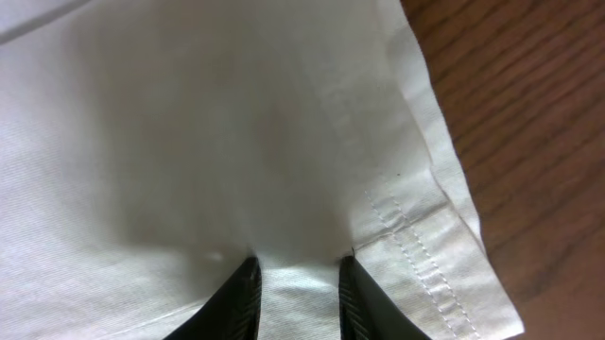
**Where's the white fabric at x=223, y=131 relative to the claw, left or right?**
left

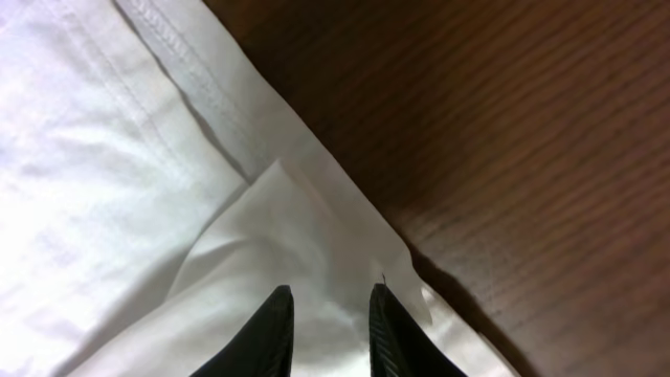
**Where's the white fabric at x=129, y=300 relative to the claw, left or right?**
left

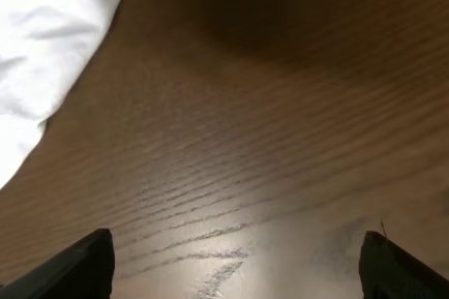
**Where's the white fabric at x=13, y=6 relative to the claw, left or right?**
left

